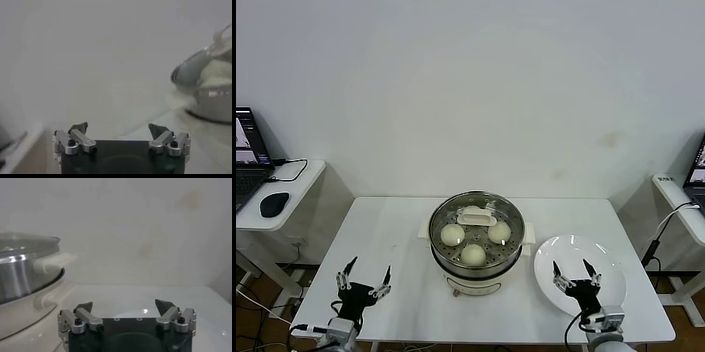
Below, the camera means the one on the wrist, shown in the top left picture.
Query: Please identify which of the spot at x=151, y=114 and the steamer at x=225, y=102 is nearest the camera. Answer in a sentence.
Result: Weighing the spot at x=151, y=114 against the steamer at x=225, y=102 for camera distance, the nearer is the steamer at x=225, y=102.
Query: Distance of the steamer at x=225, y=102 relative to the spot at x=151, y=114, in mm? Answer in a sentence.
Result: The 3D distance between the spot at x=151, y=114 and the steamer at x=225, y=102 comes to 435mm.
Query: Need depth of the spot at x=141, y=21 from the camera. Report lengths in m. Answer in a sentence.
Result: Along the camera's viewing axis, the spot at x=141, y=21 is 0.58m out.
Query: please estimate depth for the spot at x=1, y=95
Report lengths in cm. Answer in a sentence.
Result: The estimated depth of the spot at x=1, y=95 from the camera is 63cm.
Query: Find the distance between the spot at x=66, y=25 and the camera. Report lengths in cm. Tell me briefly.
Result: The spot at x=66, y=25 lies at roughly 58cm from the camera.
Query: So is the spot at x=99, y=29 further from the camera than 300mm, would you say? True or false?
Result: true
